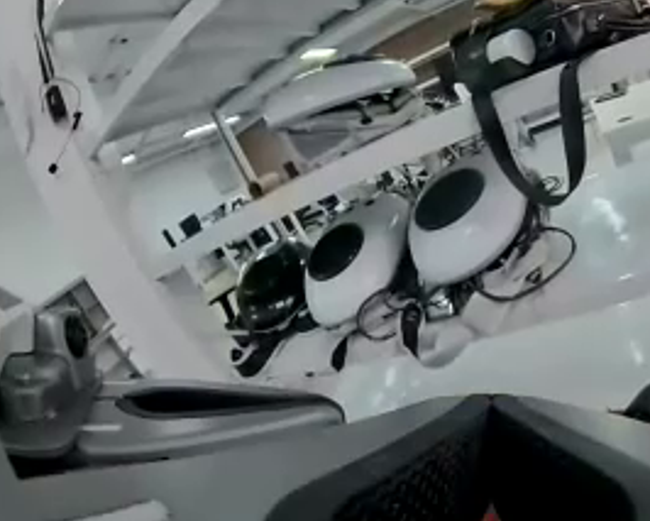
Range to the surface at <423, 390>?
129 centimetres
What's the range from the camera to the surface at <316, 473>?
8 centimetres
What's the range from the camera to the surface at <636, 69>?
33 centimetres
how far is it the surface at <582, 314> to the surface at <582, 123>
37 centimetres
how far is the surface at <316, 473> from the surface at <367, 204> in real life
102 centimetres
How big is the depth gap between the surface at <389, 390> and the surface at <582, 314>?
87 centimetres
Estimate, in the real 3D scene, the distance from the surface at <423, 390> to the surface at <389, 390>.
17 centimetres
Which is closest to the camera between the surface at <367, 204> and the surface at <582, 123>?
the surface at <582, 123>
